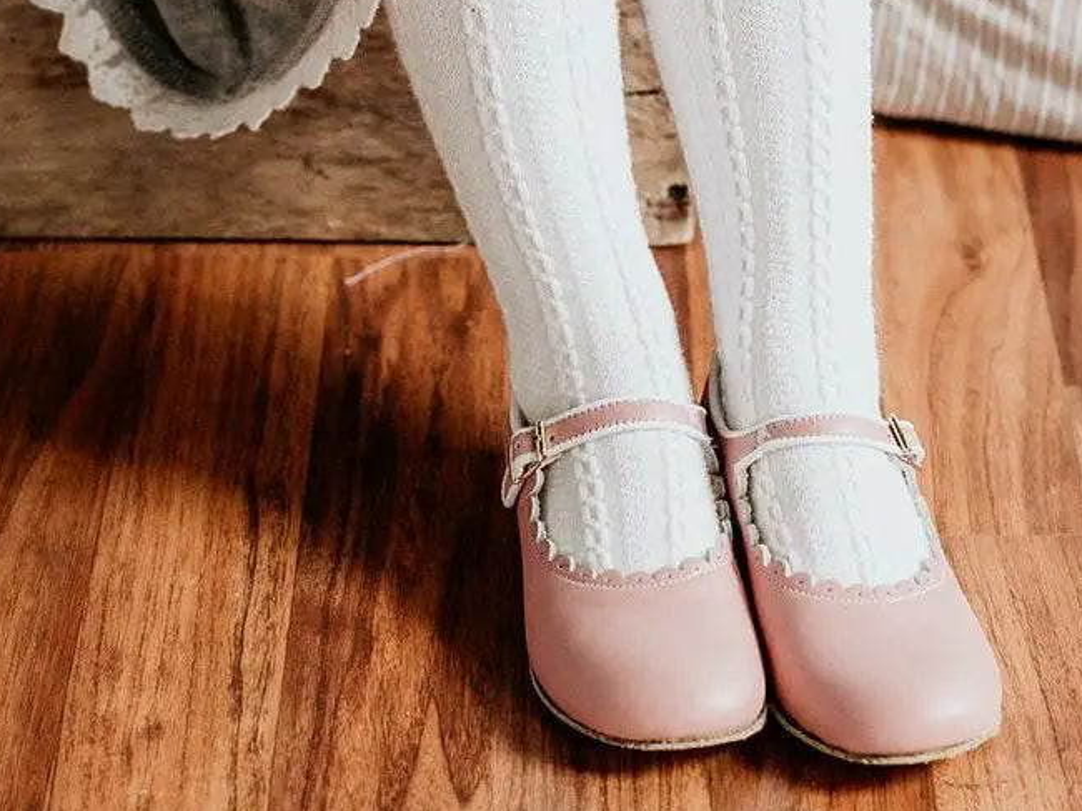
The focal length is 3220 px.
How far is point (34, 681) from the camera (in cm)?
95.1
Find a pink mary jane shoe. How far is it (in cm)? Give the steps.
Position in the image: (859, 631)
Endpoints: (716, 365), (931, 758)
Span in the image = √((931 - 716)² + (758 - 365)²) = 448 px
Real span ≈ 12.9 cm
Depth = focal length · real span / span in the image = 3220 · 12.9 / 448 = 92.7 cm
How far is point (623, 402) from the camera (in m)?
0.961
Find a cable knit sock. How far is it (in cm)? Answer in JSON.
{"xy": [764, 65], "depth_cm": 95.6}
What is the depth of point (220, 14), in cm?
104.6
